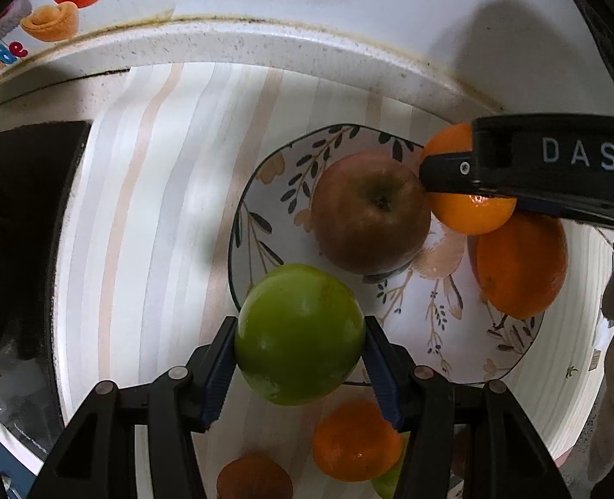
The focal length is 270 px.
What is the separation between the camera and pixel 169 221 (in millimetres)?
160

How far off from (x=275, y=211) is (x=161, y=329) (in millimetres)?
112

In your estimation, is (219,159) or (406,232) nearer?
(406,232)

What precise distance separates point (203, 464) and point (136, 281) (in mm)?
159

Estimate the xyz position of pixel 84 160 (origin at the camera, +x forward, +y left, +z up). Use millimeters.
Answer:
(150, 182, 74)

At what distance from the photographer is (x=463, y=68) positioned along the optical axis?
137 mm

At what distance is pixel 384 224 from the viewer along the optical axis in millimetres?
110

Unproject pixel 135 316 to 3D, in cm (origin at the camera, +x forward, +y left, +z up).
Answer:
(15.3, 12.0, -4.7)

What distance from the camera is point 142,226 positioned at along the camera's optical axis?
15.7 cm

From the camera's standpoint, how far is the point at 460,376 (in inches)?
6.28

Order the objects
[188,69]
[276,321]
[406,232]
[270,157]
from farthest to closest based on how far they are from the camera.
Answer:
[188,69]
[270,157]
[406,232]
[276,321]

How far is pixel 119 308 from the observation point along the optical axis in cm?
15.1

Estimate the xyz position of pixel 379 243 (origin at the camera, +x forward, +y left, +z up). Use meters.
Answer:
(0.113, -0.032, 0.002)

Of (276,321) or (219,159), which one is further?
(219,159)

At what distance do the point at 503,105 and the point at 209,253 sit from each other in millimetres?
266

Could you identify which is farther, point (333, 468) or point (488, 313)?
point (488, 313)

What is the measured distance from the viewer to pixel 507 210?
0.108 m

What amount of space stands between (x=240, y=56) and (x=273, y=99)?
48 mm

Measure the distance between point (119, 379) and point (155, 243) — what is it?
0.113 meters

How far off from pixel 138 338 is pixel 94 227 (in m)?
0.090

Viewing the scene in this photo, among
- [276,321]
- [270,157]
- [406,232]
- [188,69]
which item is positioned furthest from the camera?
[188,69]

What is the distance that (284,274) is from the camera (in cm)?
9.7

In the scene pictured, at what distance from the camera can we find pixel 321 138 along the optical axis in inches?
5.94
